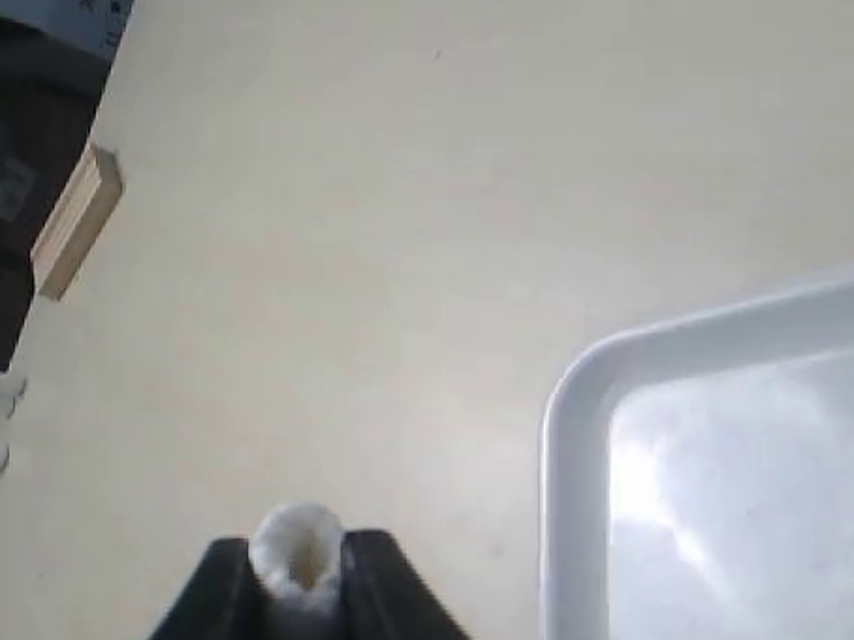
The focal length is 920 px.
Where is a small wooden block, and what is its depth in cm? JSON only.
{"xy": [93, 191], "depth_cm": 68.0}
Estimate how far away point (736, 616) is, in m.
0.241
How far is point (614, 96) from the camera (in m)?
0.323
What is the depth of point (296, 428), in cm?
42.5
